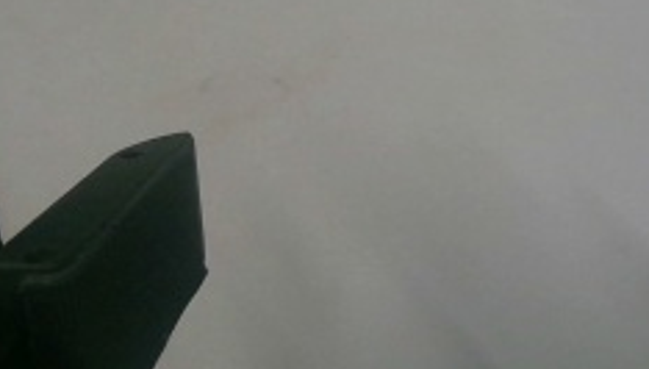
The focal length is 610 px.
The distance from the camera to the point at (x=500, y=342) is 13.9cm.
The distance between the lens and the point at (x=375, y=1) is 21.5cm.
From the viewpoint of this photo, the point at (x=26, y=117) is 18.9cm away.
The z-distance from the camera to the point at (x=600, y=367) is 13.5cm.
